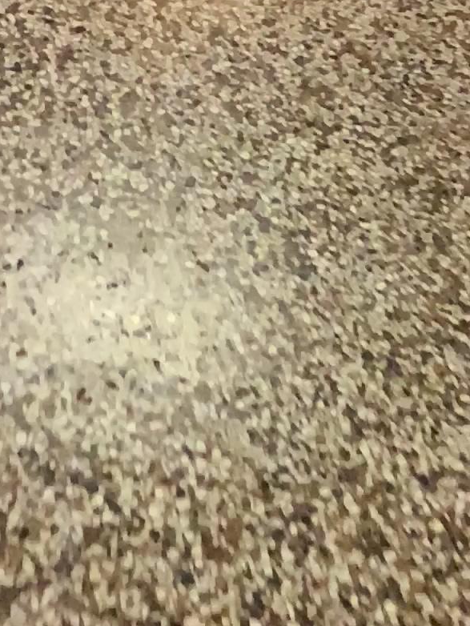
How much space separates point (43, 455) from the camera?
147 cm

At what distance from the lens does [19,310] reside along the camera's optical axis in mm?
1600

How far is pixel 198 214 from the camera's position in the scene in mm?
1812

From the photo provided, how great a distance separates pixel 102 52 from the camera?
2.00 metres

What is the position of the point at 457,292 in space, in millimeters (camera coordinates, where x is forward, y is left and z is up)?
(1852, -324, 29)

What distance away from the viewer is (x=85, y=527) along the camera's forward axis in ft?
4.67

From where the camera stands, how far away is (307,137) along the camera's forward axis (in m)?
2.00

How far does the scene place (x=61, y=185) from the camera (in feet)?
5.83

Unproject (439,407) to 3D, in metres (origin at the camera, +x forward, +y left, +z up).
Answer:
(1.69, -0.27, -0.12)

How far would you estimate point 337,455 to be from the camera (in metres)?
1.59

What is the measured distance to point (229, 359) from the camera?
1648 mm

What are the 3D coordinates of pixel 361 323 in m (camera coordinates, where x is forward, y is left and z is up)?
(1.76, -0.17, -0.01)
